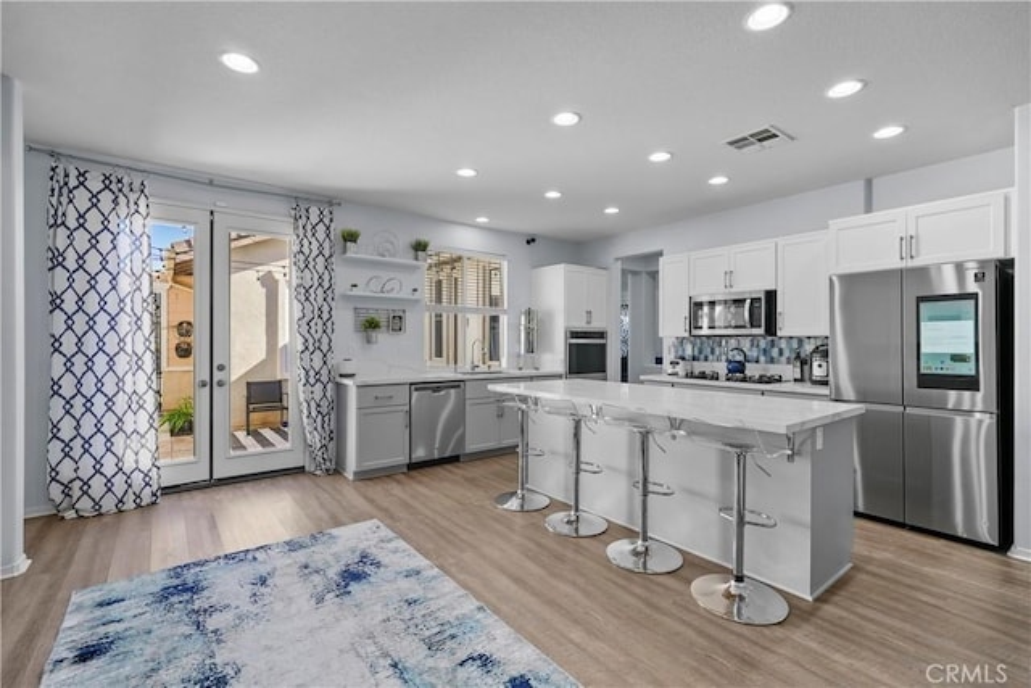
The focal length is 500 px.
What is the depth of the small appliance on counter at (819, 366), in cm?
436.7
